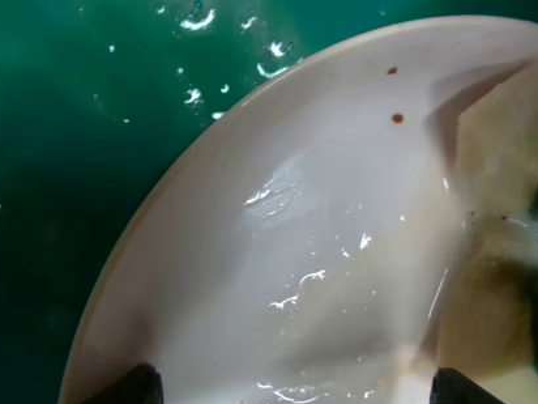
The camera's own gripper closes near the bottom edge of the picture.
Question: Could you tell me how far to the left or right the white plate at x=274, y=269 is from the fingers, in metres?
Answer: About 0.004 m to the left.

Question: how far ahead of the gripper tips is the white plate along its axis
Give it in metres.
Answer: It's 0.016 m.

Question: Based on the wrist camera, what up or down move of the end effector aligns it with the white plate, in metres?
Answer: It's 0.021 m up.

